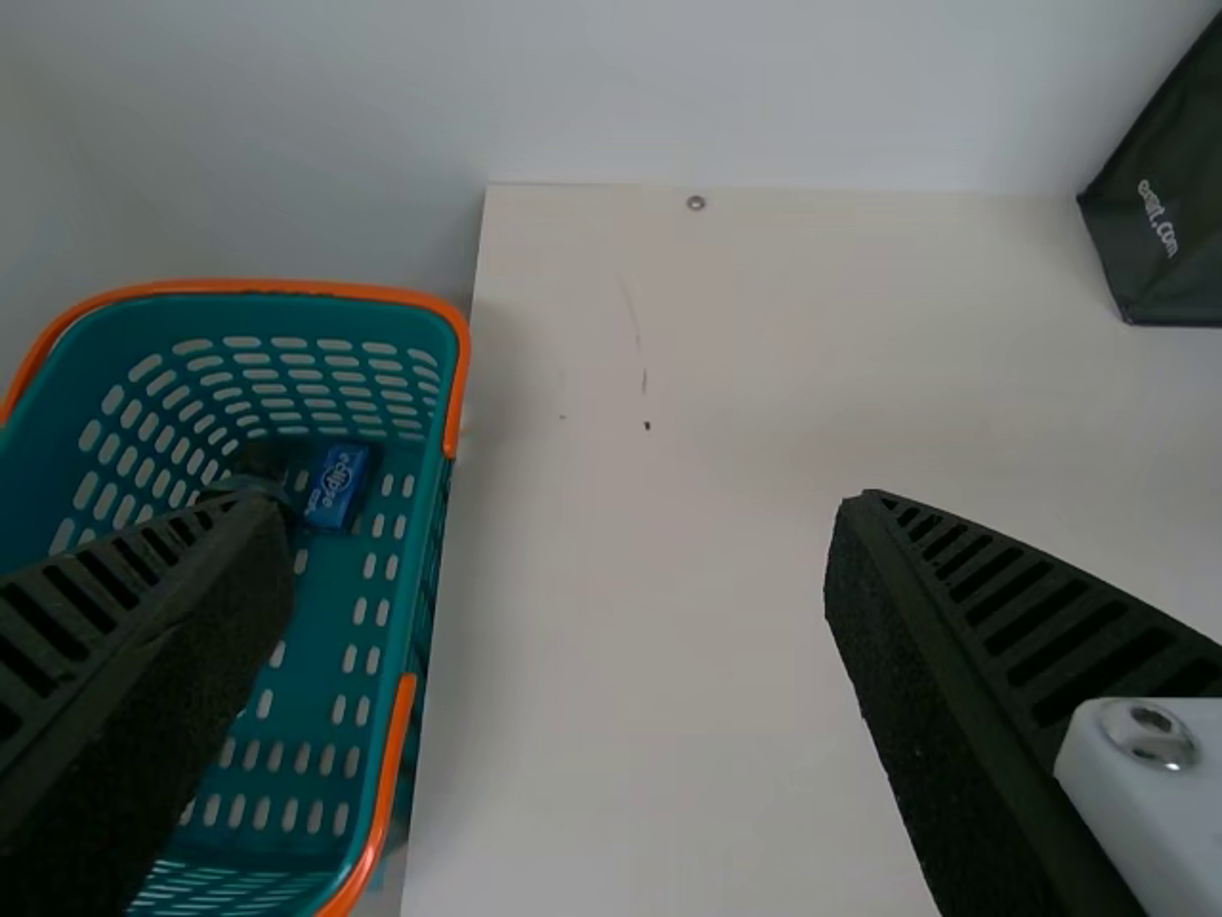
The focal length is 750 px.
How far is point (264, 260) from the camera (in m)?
0.69
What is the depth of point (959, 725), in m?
0.07
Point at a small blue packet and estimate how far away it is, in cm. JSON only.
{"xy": [337, 478], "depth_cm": 60.2}
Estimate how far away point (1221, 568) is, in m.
0.46
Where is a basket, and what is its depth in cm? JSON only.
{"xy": [134, 400], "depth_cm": 51.2}
